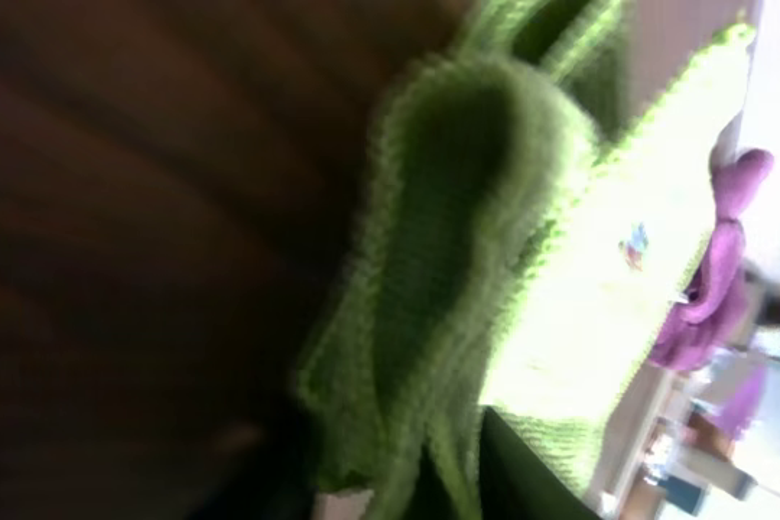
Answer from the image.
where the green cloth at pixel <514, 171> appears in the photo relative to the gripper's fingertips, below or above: above
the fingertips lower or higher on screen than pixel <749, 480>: higher
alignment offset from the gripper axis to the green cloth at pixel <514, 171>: right by 19 millimetres, then up by 53 millimetres
